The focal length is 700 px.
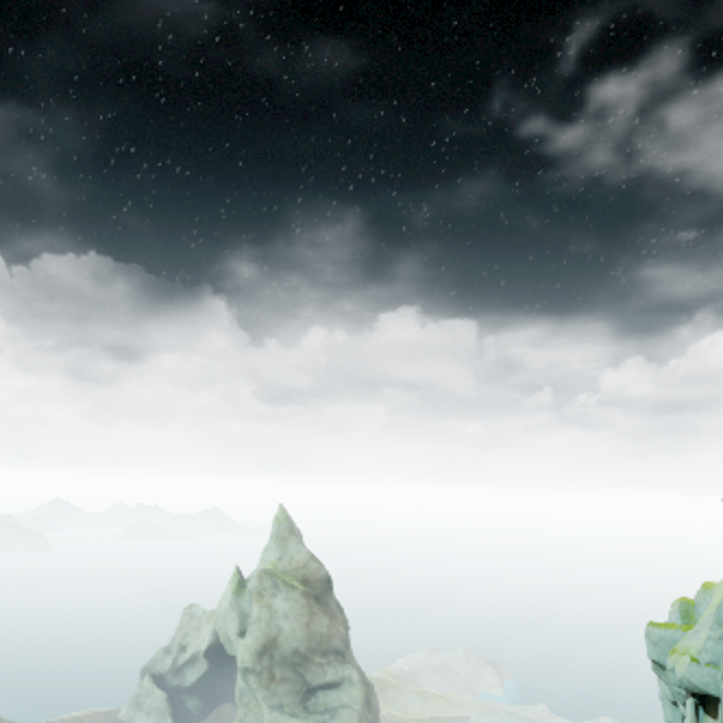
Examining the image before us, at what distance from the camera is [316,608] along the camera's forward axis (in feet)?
236

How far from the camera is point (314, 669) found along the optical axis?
69332mm

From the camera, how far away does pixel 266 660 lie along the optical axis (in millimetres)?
68030

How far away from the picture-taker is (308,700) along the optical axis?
68852 millimetres

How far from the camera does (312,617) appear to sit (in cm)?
7100

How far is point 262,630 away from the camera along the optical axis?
225 feet

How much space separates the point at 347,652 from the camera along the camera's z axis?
7274cm

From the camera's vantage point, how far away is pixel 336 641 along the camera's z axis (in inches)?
2829
